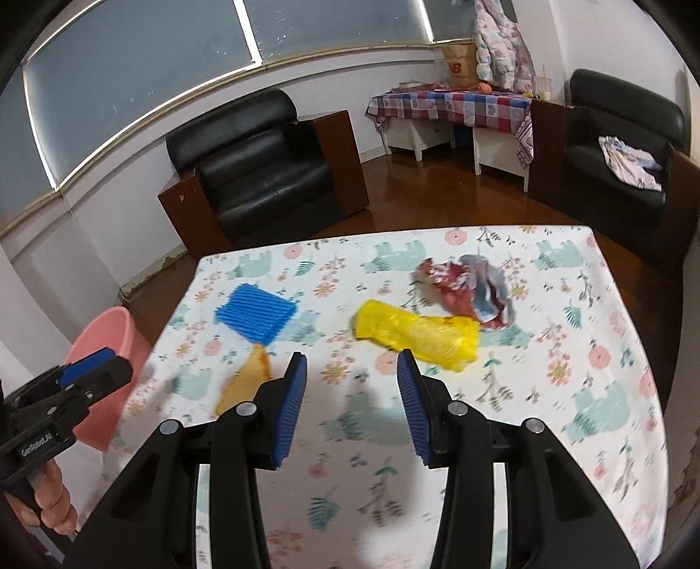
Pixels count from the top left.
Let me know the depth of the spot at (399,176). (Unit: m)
1.657 metres.
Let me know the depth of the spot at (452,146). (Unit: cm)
190.7 centimetres.
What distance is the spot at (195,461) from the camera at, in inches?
2.4 inches.
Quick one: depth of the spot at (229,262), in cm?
33.7 centimetres.
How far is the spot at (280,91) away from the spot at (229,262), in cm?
156.8 centimetres.
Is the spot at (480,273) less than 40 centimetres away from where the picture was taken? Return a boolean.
True
